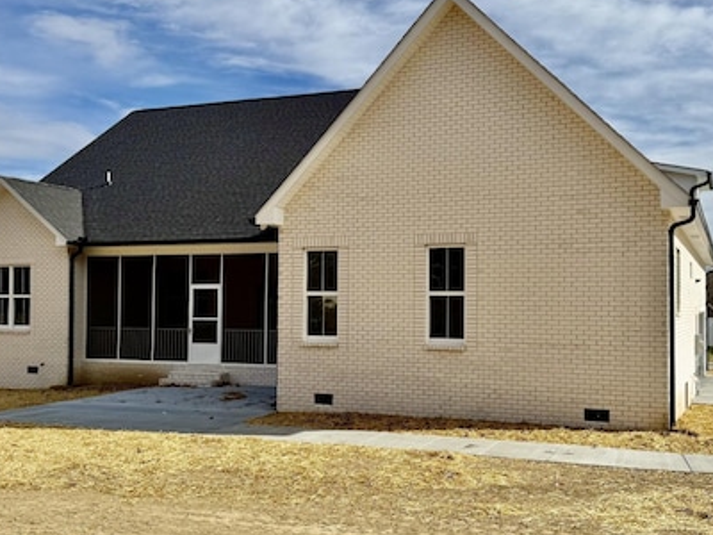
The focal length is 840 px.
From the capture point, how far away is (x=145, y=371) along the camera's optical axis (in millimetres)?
22032

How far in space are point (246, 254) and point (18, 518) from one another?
12775mm

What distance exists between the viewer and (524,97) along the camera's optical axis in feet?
48.0

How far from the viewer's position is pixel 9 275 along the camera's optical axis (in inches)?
904

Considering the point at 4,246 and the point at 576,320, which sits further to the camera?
the point at 4,246

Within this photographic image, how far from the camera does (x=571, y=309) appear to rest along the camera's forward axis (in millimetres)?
14033

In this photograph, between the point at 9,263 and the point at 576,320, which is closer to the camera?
the point at 576,320

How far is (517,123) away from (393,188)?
2589mm

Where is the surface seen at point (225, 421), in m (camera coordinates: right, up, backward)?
(-2.38, -2.82, -15.37)

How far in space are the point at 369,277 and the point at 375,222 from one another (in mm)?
1044

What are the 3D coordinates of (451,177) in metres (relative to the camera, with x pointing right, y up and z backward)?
(1.74, 1.64, -15.15)

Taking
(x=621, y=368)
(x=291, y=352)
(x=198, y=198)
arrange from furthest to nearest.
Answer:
(x=198, y=198), (x=291, y=352), (x=621, y=368)

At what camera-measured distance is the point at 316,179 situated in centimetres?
1634

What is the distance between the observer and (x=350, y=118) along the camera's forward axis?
15.8m

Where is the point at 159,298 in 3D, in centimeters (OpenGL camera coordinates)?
(-511, -81, -2207)

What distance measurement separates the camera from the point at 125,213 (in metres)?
22.8

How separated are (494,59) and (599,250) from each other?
13.0 feet

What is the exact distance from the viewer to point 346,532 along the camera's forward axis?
25.4 ft

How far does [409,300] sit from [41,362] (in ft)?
38.4

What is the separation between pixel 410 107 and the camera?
1557 cm

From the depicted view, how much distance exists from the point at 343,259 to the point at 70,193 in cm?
1127

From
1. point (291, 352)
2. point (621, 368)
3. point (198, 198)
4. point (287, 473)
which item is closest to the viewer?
point (287, 473)
